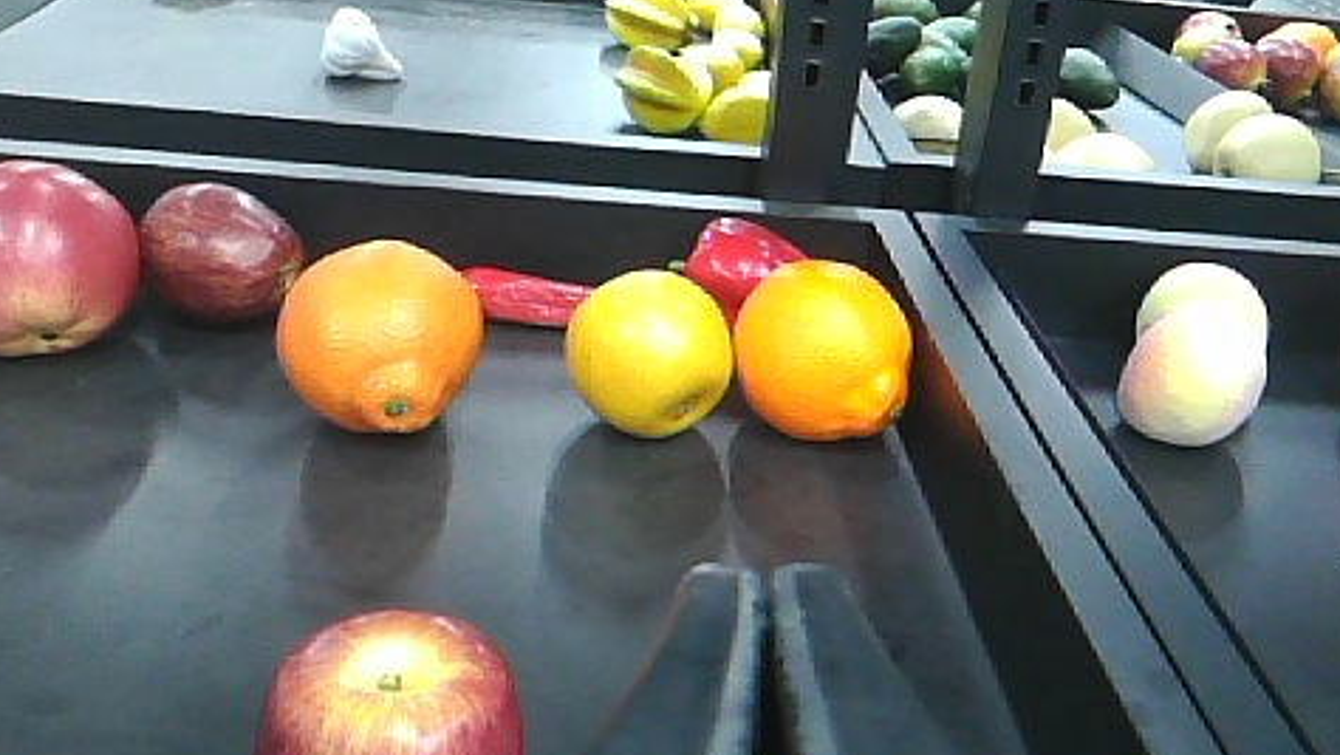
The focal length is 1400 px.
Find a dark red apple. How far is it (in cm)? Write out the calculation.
Position in the image: (219, 255)
Edges: (179, 312), (250, 196)
Span in pixels = √((250 - 179)² + (312 - 196)²) = 136 px
Real span ≈ 7.2 cm
Distance from the camera = focal length × real span / span in pixels = 1400 × 7.2 / 136 = 74.1 cm
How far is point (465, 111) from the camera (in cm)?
119.1
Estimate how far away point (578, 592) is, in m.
0.59
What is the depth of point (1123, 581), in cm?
52.7
